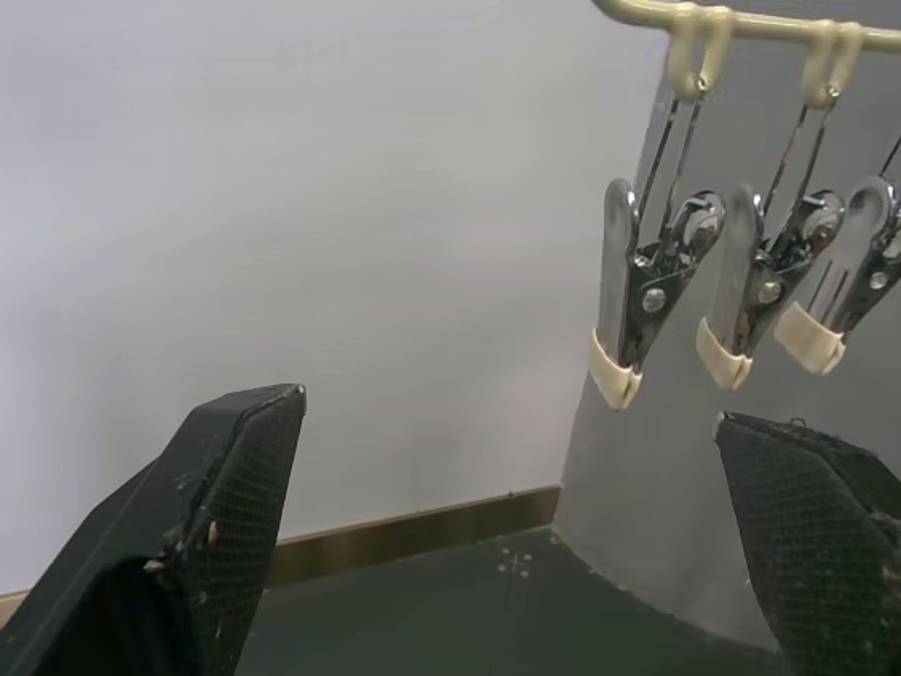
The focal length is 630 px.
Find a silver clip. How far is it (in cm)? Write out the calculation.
Location: (646, 278)
Edge pixels: (605, 200), (705, 254)
Apparent span = sqrt((705 - 605)**2 + (254 - 200)**2) = 114 px
Actual span ~ 3.4 cm
Depth = focal length * actual span / apparent span = 630 * 3.4 / 114 = 18.8 cm
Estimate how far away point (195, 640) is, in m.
0.067
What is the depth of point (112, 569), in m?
0.059
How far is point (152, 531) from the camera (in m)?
0.063
